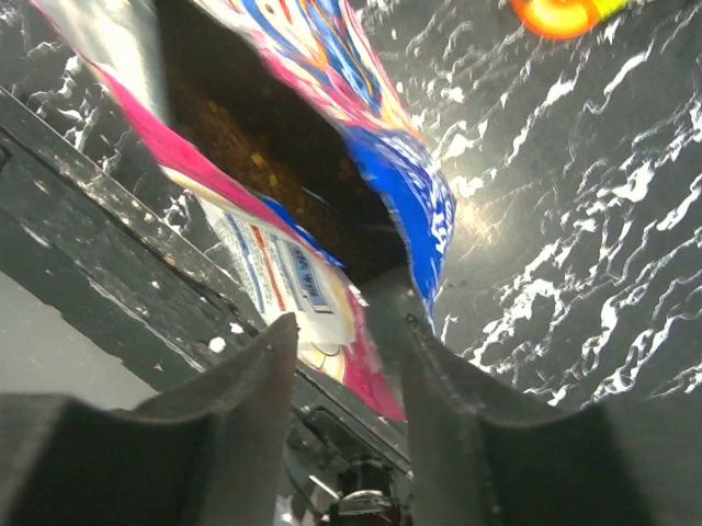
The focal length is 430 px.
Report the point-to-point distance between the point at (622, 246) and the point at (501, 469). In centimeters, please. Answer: Best guess: 47.5 centimeters.
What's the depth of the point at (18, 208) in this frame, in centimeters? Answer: 44.0 centimeters.
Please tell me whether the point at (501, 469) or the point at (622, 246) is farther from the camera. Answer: The farther one is the point at (622, 246).
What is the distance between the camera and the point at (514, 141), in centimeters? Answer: Looks like 42.6 centimeters.
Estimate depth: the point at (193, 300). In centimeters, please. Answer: About 45.9 centimeters from the camera.
